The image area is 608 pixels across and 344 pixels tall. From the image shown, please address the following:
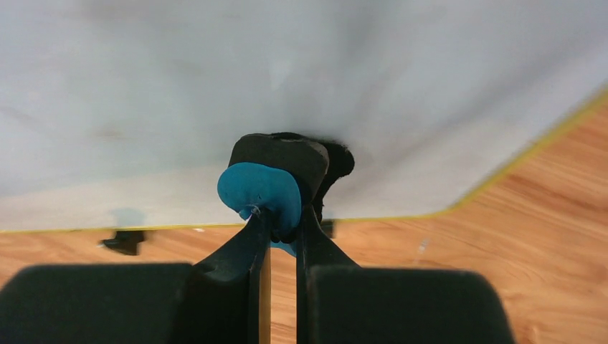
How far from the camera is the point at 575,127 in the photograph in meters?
0.25

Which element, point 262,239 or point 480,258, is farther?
point 480,258

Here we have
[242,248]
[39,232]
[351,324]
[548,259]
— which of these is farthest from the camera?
[548,259]

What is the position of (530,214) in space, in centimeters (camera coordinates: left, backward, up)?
(-19.7, -26.2, -3.8)

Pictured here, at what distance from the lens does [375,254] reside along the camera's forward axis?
266 millimetres

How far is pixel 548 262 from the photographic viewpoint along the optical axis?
0.895 ft

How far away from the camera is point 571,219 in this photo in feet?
0.87

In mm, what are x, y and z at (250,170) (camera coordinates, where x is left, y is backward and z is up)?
(17, -107, 0)

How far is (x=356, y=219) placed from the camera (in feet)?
0.81

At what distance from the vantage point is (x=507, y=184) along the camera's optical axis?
255 millimetres

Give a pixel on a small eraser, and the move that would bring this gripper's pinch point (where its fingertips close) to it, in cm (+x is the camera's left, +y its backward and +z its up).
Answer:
[269,182], offset (0.5, 4.2, 1.5)

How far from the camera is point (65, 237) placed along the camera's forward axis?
0.25 metres

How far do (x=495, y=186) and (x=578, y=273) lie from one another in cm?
12.1

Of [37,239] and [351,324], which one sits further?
[37,239]

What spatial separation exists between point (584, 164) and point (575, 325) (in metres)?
0.16

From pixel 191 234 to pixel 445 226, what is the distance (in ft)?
0.70

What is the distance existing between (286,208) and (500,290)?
26.8 centimetres

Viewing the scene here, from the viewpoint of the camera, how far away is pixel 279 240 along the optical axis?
0.407 ft
